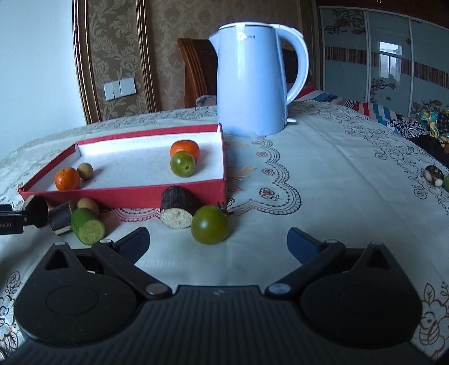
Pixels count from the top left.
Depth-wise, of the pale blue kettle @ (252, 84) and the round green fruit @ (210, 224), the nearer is the round green fruit.
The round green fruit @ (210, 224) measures 0.03 metres across.
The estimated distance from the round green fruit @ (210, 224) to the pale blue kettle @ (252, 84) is 0.30 metres.
